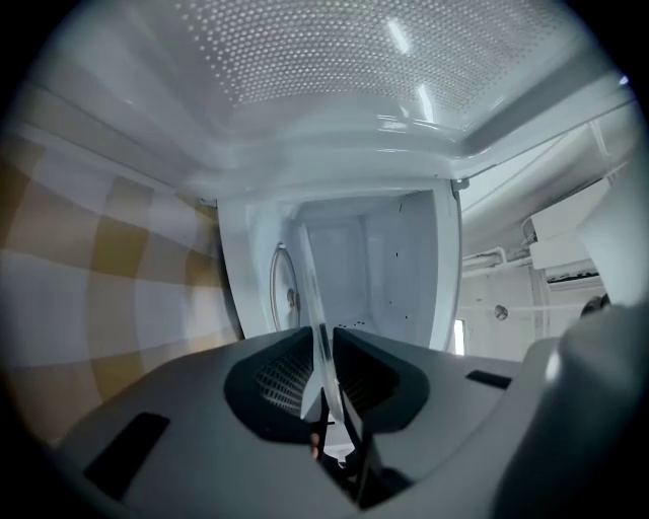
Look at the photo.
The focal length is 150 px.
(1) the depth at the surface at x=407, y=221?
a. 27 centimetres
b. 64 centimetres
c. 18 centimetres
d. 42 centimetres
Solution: c
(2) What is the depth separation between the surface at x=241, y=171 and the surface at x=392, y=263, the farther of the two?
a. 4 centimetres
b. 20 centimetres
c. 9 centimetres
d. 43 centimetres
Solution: b
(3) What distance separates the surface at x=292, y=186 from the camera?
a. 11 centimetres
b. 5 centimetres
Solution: a
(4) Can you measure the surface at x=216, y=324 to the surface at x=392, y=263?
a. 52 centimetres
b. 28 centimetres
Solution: b
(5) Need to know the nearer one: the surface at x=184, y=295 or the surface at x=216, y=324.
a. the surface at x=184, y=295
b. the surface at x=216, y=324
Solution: a
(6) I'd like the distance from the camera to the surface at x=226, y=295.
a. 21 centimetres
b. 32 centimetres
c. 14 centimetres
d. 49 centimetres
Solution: c
